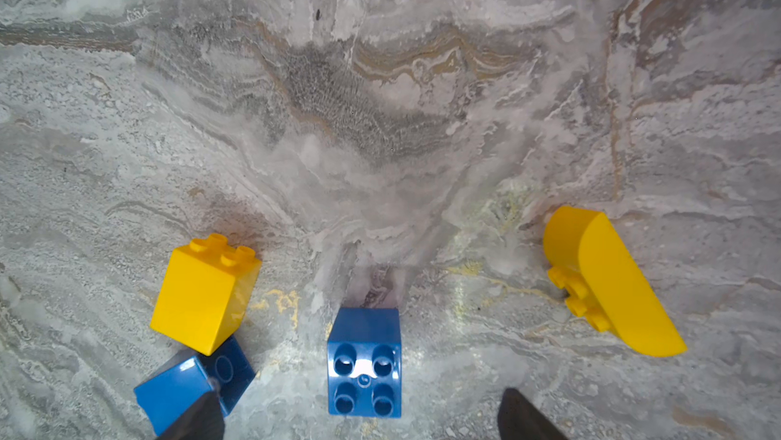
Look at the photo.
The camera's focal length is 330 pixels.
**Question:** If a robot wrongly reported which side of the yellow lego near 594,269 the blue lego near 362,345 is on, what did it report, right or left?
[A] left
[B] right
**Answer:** [B] right

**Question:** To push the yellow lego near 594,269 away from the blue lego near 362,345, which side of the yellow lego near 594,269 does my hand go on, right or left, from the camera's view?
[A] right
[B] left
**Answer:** [B] left

